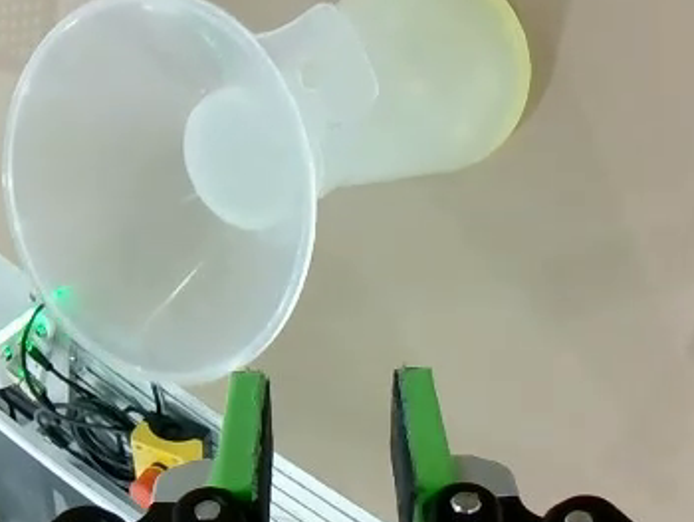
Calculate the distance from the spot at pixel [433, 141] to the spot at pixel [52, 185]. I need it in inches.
Approximately 5.9 in.
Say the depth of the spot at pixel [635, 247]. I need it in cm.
Approximately 34.1 cm.
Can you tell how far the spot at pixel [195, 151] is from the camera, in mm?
Approximately 225 mm.
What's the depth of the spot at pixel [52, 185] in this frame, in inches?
Approximately 7.8 in.
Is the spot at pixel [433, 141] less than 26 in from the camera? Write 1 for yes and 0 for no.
1
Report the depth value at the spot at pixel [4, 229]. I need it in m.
Approximately 0.592 m.
